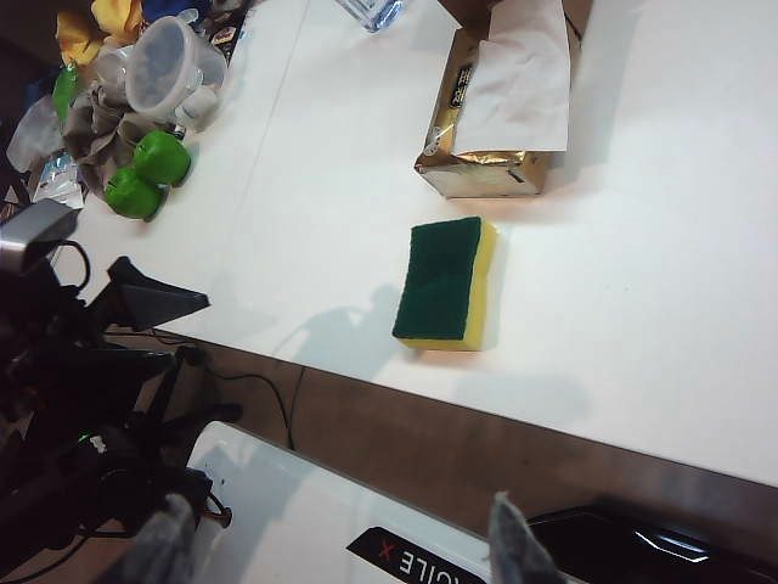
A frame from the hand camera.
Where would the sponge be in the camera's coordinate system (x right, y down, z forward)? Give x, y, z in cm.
(3.6, 1.8, 43.1)

